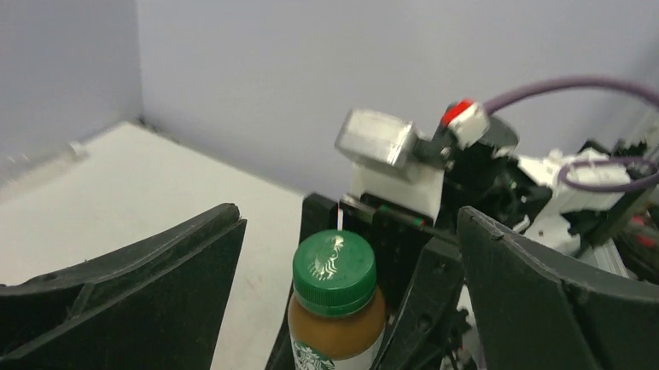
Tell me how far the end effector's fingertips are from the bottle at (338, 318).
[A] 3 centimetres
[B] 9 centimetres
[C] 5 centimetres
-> [C]
